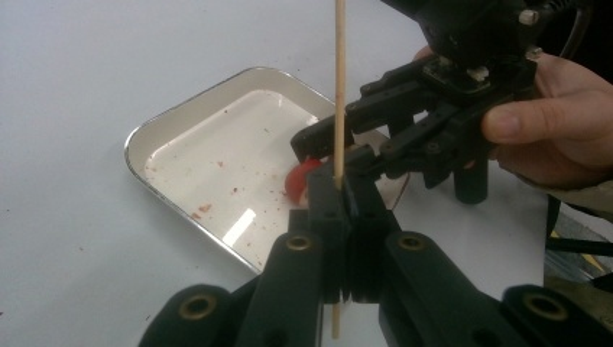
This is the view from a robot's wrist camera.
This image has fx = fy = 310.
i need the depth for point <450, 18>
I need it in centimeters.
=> Somewhere near 16.9 centimeters.
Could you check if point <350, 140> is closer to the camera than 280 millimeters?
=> yes
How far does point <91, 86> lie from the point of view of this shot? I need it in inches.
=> I'd say 8.4 inches.
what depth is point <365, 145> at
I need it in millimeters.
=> About 173 millimeters from the camera.
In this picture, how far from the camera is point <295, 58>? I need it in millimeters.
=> Roughly 316 millimeters from the viewpoint.
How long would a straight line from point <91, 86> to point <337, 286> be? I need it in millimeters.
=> Roughly 225 millimeters.
